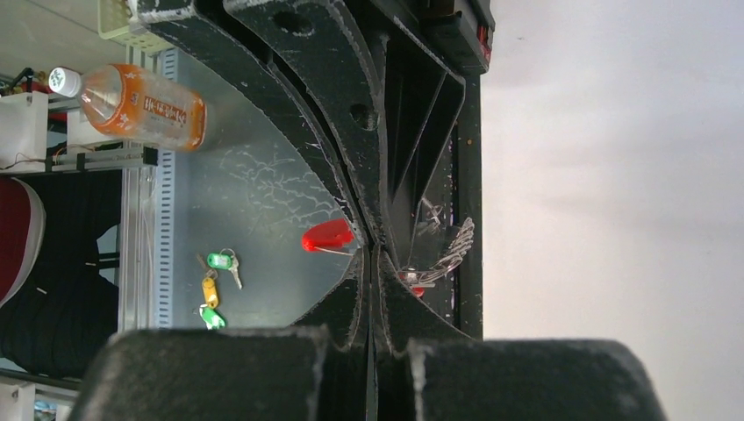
Query: Between the orange bottle at (140, 109) and the yellow basket at (140, 39), which is at greater depth?
Result: yellow basket
Query: Do you know how wide the orange bottle at (140, 109) is? In centimeters, please. Just the number.
Result: 9.6
Query: How far apart are the orange bottle at (140, 109) and the yellow basket at (140, 39) in real space, point to point? In centimeters, please. Just the number.
Result: 19.0
